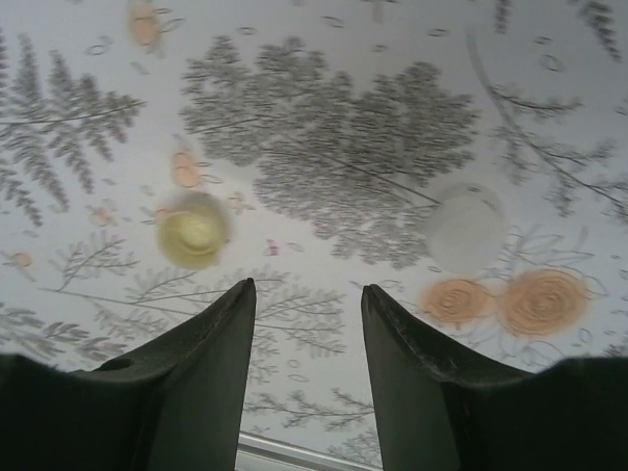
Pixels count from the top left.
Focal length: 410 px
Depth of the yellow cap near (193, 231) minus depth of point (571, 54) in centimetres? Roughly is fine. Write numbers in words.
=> Four centimetres
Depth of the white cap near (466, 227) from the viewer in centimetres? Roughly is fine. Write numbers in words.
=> Eighteen centimetres
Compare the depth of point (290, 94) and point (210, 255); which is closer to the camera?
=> Point (290, 94)
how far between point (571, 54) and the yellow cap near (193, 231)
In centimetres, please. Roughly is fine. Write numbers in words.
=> Seventeen centimetres
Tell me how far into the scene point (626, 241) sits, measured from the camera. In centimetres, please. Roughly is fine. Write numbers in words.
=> Eighteen centimetres
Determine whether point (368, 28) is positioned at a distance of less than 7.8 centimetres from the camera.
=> No
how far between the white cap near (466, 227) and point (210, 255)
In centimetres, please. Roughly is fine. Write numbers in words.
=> Twelve centimetres
